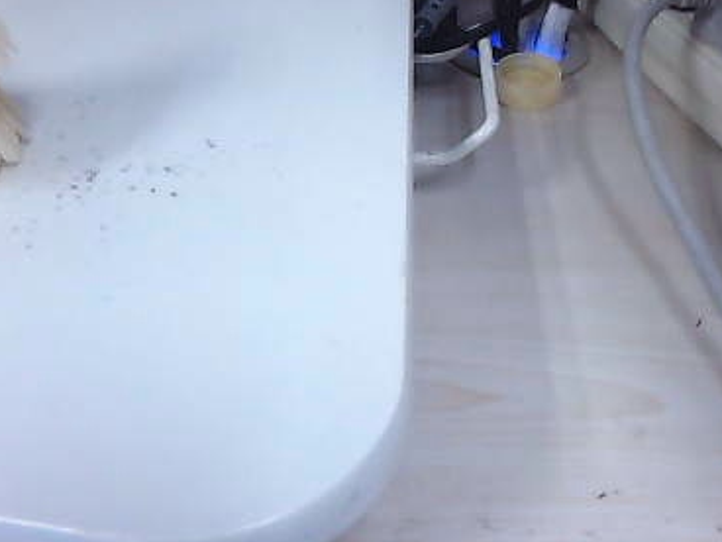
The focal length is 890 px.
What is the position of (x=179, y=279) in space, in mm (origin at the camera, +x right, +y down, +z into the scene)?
(-48, 2, 239)

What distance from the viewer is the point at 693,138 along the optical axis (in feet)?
1.265

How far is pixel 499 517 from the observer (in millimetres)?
248

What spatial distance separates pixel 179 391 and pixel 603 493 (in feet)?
0.407

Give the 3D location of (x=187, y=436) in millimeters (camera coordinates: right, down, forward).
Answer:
(-38, 36, 199)

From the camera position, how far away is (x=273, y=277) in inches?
9.39

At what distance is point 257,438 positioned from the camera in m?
0.198

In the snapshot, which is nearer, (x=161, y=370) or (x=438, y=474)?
(x=161, y=370)

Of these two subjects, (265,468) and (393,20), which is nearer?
(265,468)

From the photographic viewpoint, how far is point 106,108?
308 millimetres

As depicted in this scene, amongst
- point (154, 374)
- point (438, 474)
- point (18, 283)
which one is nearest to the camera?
point (154, 374)

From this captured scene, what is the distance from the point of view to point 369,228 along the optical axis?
0.254 meters

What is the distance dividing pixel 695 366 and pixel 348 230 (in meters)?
0.126

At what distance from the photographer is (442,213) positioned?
356mm

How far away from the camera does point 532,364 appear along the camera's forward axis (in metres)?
0.292

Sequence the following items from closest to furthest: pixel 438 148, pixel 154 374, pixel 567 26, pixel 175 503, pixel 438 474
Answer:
1. pixel 175 503
2. pixel 154 374
3. pixel 438 474
4. pixel 438 148
5. pixel 567 26

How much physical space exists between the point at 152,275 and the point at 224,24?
152 millimetres

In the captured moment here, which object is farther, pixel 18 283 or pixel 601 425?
pixel 601 425

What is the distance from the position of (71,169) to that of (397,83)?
11.5 cm

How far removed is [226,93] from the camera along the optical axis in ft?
1.031

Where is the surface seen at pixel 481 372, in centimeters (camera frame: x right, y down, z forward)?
(3.9, 3.3, 28.9)

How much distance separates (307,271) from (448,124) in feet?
0.592

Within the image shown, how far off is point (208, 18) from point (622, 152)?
185 mm
